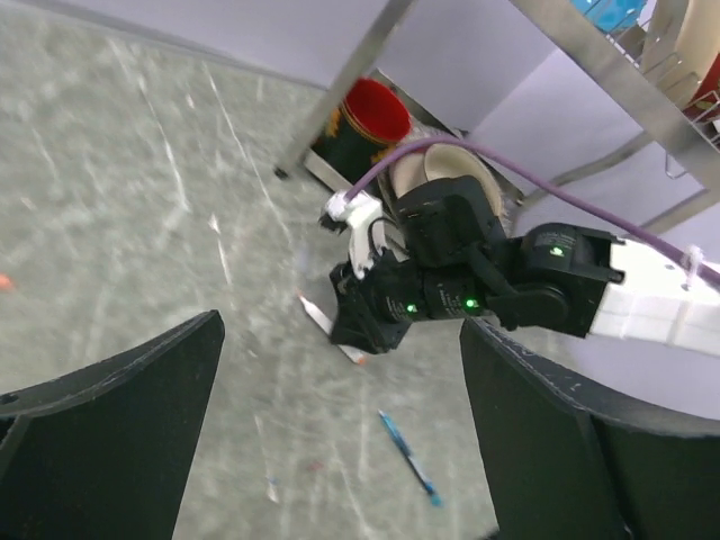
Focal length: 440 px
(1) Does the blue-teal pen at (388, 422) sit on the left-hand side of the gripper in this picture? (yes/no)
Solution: No.
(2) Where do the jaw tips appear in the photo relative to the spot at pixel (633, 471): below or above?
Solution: Above.
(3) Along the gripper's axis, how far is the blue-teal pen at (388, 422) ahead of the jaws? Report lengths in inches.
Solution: 4.3
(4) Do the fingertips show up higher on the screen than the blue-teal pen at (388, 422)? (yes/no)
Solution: Yes.
